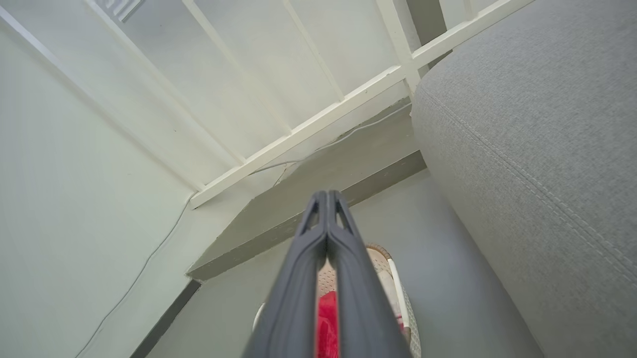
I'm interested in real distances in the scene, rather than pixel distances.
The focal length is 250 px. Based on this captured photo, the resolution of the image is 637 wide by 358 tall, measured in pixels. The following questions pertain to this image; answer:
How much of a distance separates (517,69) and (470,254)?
359 millimetres

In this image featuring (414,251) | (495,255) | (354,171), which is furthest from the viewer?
(354,171)

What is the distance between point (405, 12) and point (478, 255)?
820mm

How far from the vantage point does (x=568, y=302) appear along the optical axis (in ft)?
0.555

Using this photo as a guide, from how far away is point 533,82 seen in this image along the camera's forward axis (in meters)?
0.240

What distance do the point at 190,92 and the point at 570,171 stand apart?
1053mm

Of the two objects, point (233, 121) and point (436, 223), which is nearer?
point (436, 223)

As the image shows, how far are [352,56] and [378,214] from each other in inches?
23.80

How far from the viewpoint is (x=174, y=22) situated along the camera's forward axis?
78.4 cm

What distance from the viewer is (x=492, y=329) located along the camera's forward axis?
384mm

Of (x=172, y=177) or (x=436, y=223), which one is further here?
(x=172, y=177)

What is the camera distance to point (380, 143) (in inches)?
31.31

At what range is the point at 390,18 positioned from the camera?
614mm

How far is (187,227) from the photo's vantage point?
90.6cm

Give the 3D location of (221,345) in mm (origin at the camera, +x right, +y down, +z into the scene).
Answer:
(-276, 480, 686)

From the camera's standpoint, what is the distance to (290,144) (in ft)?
2.600

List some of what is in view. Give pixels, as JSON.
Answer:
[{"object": "laundry basket", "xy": [379, 268]}]

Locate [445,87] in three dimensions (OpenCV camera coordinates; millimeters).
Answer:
(190, -136, 355)
